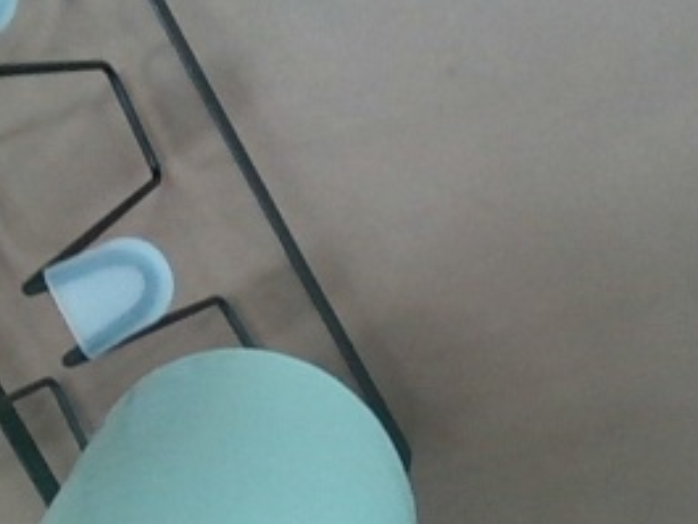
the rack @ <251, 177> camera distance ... 35 centimeters
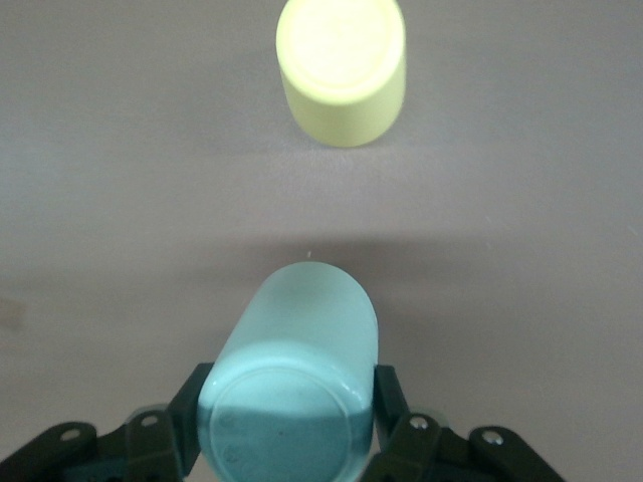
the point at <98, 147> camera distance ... 27 centimeters
